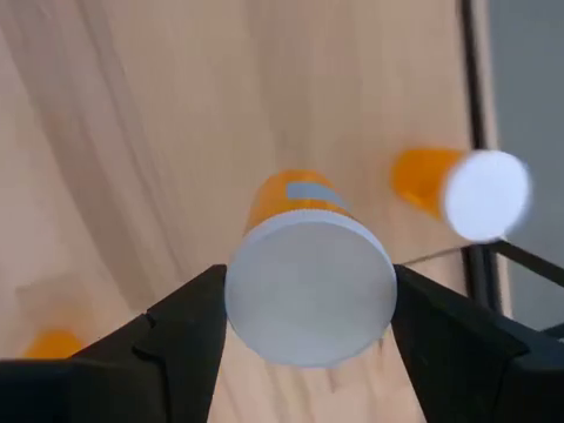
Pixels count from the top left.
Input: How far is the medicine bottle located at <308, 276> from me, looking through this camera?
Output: 94 mm
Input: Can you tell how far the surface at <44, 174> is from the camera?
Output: 252 mm
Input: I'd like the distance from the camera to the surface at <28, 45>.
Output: 232 mm
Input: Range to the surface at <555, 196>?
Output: 1106 mm
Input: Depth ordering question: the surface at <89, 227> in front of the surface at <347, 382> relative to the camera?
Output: Yes
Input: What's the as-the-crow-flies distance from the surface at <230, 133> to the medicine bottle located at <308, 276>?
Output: 149 mm
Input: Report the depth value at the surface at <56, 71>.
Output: 238 mm
